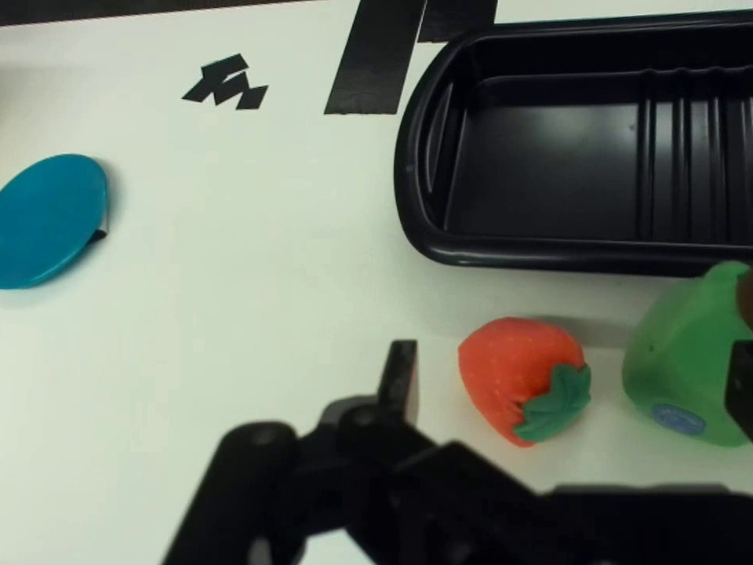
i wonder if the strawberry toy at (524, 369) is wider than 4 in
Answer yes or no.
no

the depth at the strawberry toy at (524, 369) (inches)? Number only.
8.7

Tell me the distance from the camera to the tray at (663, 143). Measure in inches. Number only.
11.8

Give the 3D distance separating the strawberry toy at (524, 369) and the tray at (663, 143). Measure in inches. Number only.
6.1

